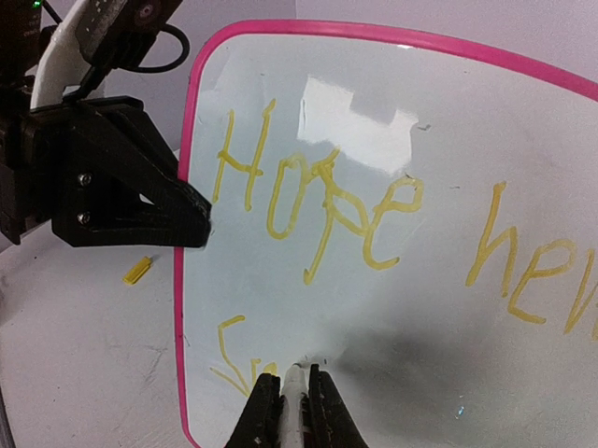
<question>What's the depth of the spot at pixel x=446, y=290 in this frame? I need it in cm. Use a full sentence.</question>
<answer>The spot at pixel x=446, y=290 appears at a camera distance of 10.7 cm.</answer>
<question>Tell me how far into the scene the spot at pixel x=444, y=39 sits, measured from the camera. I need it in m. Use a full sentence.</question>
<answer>The depth of the spot at pixel x=444, y=39 is 0.087 m.</answer>
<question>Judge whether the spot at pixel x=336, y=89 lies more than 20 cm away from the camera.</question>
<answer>No</answer>
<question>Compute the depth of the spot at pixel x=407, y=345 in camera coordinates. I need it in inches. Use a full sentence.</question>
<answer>Seen from the camera, the spot at pixel x=407, y=345 lies at a depth of 4.7 in.</answer>
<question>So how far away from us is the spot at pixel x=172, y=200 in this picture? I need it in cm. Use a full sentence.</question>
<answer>Along the camera's viewing axis, the spot at pixel x=172, y=200 is 13.6 cm out.</answer>
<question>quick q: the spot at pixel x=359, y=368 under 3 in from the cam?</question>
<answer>No</answer>
